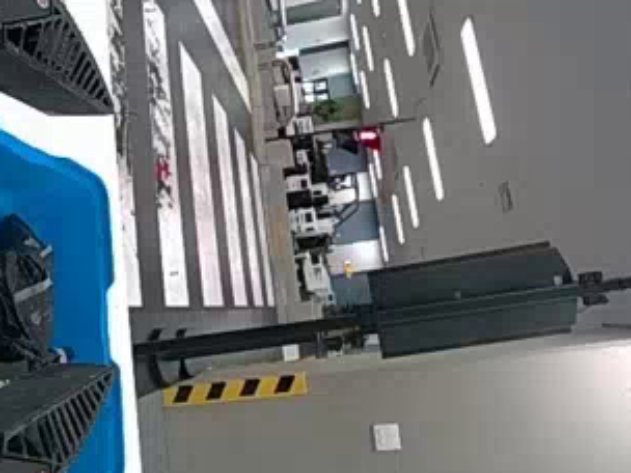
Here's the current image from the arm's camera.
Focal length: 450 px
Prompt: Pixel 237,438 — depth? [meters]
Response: 2.356 m

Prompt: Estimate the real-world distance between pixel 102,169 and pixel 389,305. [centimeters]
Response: 128.3 cm

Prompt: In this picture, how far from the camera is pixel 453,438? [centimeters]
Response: 227.4 cm

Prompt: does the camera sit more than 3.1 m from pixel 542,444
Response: no

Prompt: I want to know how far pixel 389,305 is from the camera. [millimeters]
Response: 1718 mm

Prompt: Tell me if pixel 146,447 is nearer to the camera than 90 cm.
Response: no

